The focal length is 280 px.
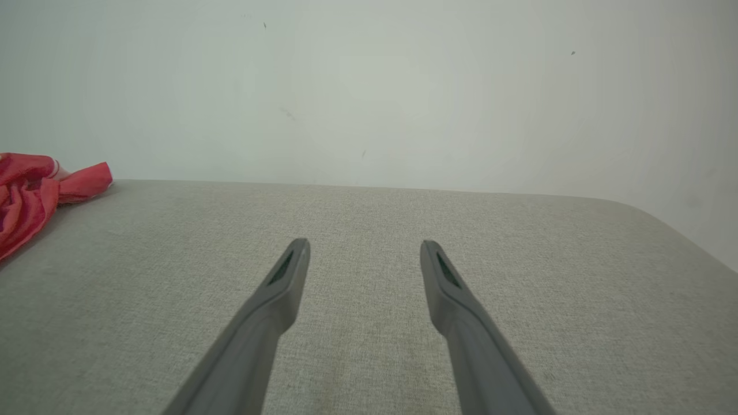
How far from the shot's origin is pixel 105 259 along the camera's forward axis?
0.854ft

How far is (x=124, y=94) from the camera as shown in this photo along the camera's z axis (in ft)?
2.026

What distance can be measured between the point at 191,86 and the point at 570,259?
70.6 cm

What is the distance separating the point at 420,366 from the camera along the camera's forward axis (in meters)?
0.173

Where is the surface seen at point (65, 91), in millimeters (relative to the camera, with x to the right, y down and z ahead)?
(-708, -273, 638)

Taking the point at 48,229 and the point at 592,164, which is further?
the point at 592,164

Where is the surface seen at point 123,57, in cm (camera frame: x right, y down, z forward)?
(-50.8, -31.5, 57.7)

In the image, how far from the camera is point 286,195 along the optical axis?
0.383 m

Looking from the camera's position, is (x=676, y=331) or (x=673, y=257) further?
(x=673, y=257)

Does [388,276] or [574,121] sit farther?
[574,121]

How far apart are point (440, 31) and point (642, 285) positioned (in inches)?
17.86

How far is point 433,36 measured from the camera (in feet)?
1.584

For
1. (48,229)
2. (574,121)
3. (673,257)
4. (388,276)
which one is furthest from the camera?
(574,121)

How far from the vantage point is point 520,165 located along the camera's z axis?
0.562 meters

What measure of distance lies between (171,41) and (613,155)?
885 millimetres

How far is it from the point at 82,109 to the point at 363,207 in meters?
0.774

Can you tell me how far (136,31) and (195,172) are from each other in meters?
0.301

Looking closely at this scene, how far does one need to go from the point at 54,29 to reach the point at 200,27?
36.4cm

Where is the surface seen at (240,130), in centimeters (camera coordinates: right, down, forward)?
(-26.9, -16.5, 61.1)

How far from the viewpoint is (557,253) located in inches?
10.61

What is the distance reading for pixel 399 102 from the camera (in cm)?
54.0

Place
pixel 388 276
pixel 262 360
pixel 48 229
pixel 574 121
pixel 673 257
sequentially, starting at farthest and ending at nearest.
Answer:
pixel 574 121
pixel 48 229
pixel 673 257
pixel 388 276
pixel 262 360

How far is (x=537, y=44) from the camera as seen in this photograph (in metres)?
0.466
